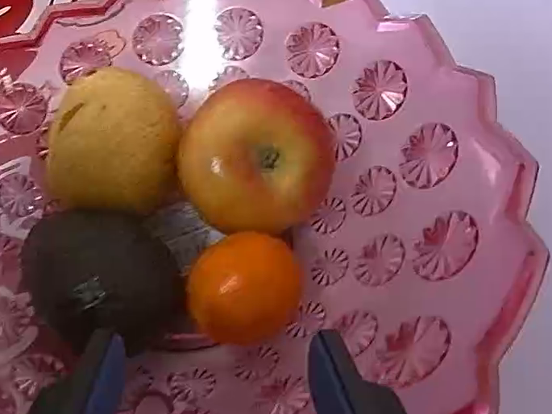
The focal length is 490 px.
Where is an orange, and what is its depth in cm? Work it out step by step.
Position in the image: (246, 282)
Endpoints: (187, 288), (301, 288)
Apparent size = 301 - 187 = 114 px
True size ≈ 4.1 cm
Depth = focal length · true size / apparent size = 490 · 4.1 / 114 = 17.6 cm
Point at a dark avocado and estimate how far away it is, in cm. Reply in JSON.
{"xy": [94, 271], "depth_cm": 17.0}
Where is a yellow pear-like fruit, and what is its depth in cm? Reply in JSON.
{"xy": [113, 140], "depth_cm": 19.1}
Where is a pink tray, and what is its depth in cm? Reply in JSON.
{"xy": [421, 256], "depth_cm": 17.2}
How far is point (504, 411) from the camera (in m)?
0.167
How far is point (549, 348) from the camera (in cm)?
17.7
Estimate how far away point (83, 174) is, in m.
0.192
